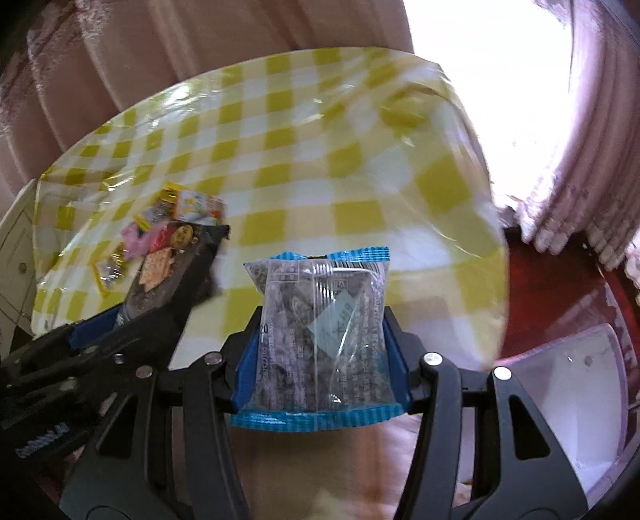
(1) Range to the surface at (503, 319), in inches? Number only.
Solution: 6.9
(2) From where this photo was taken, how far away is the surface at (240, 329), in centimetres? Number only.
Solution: 20.9
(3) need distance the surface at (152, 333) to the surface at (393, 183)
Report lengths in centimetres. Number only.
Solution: 28.3
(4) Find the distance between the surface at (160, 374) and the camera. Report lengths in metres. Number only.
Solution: 0.069
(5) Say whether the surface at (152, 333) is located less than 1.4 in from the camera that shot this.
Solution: No
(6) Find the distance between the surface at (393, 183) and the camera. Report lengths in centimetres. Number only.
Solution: 28.6
